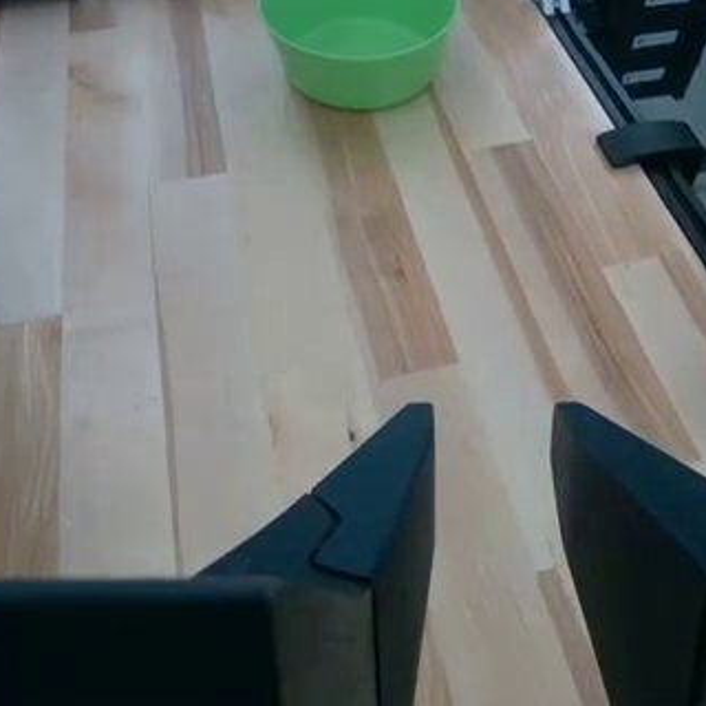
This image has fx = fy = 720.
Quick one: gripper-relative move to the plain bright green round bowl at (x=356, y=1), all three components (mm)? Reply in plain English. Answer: 62 millimeters left, 91 millimeters up and 418 millimeters forward.
